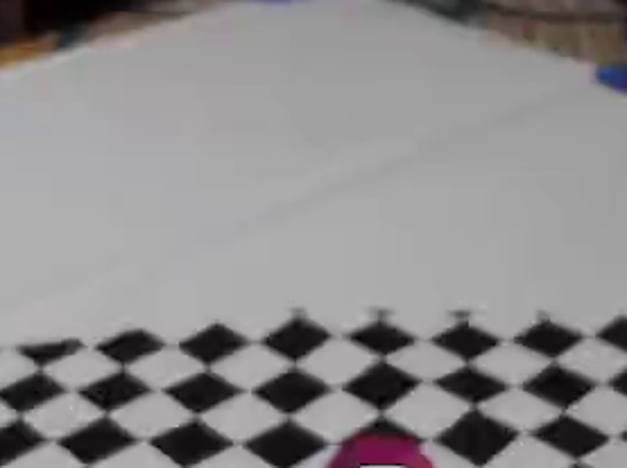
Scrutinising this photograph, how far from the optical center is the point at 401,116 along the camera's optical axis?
0.600m

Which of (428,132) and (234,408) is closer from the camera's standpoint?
(234,408)

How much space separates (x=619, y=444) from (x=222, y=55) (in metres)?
0.404

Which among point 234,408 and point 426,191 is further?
point 426,191

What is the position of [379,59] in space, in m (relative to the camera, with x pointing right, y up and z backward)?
(0.036, 0.096, -0.679)

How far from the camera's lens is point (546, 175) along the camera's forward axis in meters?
0.531

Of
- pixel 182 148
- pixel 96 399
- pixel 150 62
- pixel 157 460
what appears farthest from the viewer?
pixel 150 62

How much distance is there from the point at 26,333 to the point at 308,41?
334 mm

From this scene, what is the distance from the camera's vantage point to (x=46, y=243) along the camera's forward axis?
0.492m

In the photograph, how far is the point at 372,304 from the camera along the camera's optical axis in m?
0.437

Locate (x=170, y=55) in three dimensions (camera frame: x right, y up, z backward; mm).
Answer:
(-80, 102, -701)

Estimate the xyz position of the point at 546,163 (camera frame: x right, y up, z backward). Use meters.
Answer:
(0.103, 0.031, -0.541)

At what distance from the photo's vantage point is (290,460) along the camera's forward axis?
35.9 cm

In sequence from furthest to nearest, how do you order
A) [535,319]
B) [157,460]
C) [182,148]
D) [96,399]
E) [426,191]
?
[182,148] → [426,191] → [535,319] → [96,399] → [157,460]

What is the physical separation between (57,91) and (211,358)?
290 millimetres

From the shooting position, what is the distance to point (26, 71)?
689 mm

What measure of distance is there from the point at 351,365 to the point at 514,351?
0.178 ft

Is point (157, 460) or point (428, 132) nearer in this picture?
point (157, 460)

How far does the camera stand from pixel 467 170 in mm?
538

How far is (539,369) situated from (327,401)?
0.231ft

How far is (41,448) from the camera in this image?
0.366m

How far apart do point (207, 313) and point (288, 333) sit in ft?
0.110

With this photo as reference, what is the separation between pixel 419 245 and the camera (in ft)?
1.561
